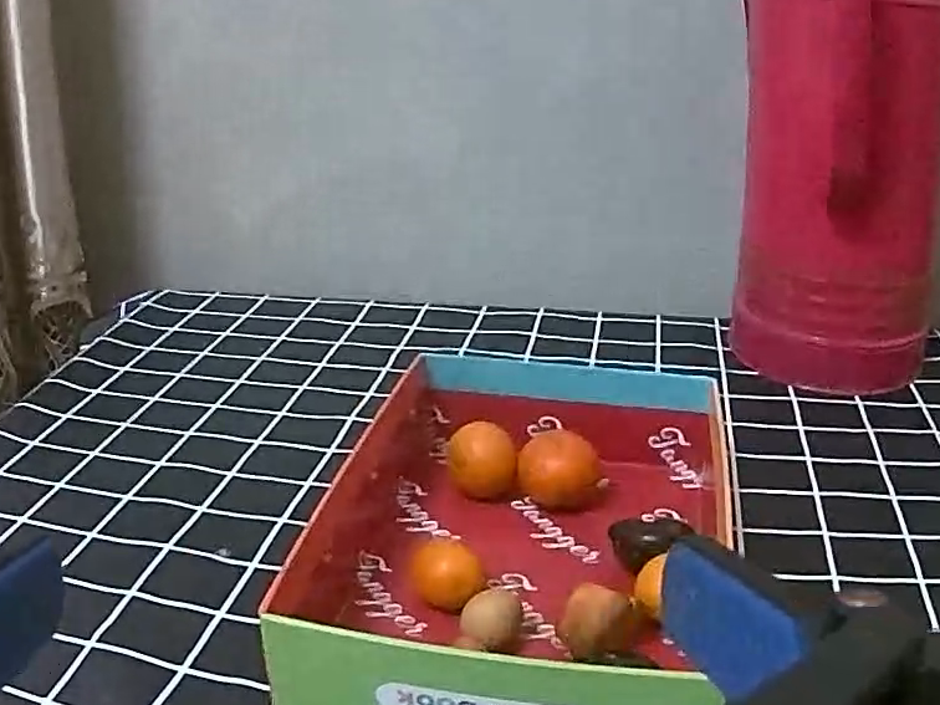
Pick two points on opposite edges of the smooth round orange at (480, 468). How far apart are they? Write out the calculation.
Real size ~ 4.0 cm
Opposite edges: (480, 420), (480, 499)
Apparent size = 499 - 420 = 79 px
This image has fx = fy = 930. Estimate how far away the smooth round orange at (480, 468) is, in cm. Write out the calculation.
Distance = focal length * real size / apparent size = 930 * 4.0 / 79 = 47.1 cm
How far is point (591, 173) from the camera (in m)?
0.704
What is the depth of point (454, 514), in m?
0.463
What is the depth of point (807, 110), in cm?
50.7
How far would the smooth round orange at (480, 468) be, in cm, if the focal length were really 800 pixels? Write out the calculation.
Distance = focal length * real size / apparent size = 800 * 4.0 / 79 = 40.5 cm
